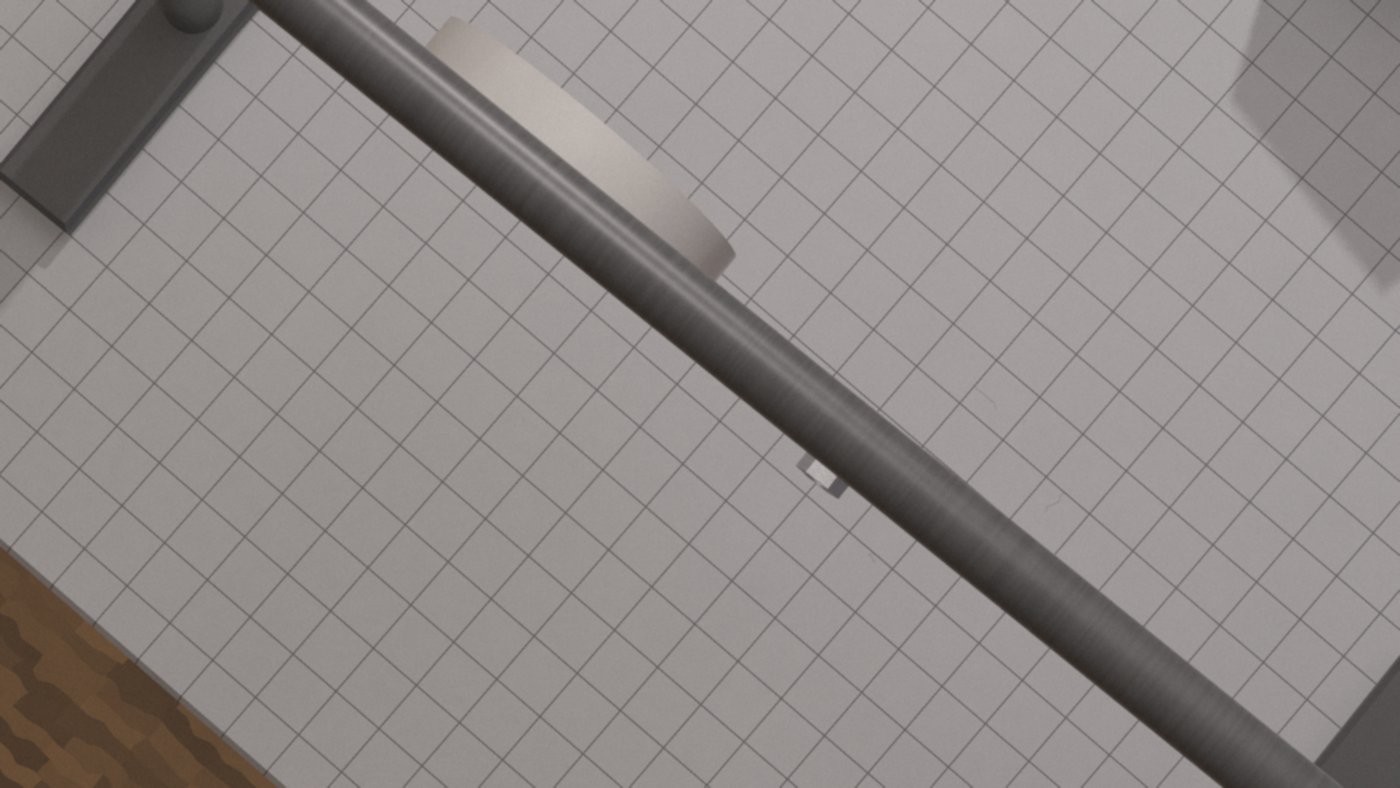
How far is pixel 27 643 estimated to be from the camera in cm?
216.4

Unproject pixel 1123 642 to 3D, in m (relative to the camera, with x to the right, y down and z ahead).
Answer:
(0.105, 0.061, 1.189)

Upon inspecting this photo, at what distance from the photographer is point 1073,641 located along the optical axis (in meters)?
1.19

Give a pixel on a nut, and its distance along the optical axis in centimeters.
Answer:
(821, 476), 129.7 centimeters

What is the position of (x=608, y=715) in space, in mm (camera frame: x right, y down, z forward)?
(-28, 99, 1486)

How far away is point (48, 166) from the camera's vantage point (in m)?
1.49

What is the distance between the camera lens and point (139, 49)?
1.49 meters

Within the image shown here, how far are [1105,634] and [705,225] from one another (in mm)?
151

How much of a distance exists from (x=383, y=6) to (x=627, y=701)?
0.756 ft

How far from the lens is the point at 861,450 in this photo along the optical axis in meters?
1.19

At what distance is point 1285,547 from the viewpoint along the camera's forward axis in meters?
1.49

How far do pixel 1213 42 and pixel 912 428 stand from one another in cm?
15.4

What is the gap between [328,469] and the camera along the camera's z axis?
1492 millimetres

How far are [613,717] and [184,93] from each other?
23.5 centimetres

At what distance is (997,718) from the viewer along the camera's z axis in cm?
148.5
